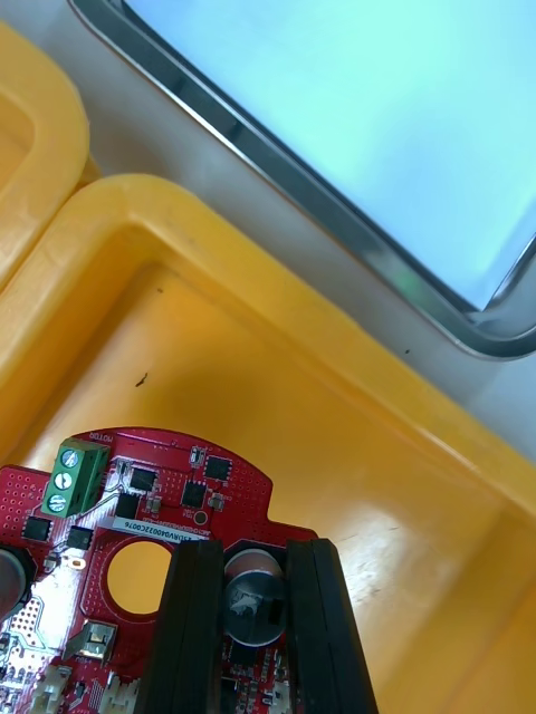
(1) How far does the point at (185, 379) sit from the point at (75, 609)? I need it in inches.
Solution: around 4.2 inches
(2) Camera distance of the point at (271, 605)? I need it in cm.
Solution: around 9.3 centimeters
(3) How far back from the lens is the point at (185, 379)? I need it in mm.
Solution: around 200 millimeters
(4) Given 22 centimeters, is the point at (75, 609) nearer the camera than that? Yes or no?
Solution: yes
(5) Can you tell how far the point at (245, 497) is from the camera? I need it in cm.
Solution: around 11.4 centimeters
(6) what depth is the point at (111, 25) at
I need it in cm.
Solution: around 15.5 centimeters
